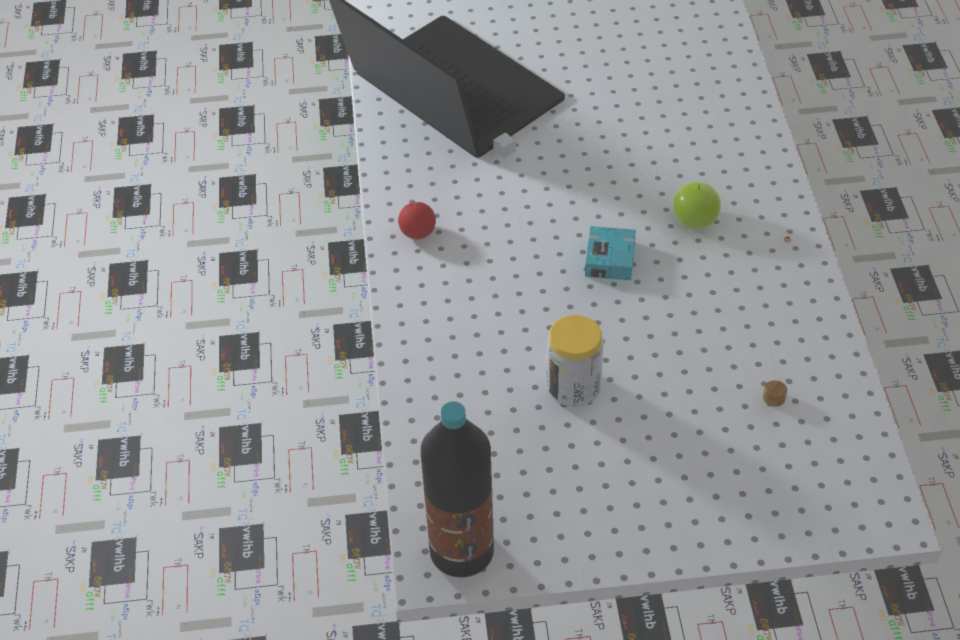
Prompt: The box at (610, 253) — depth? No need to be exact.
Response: 2.4m.

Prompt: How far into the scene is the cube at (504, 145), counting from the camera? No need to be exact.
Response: 2.6m.

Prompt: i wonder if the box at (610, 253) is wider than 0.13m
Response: No.

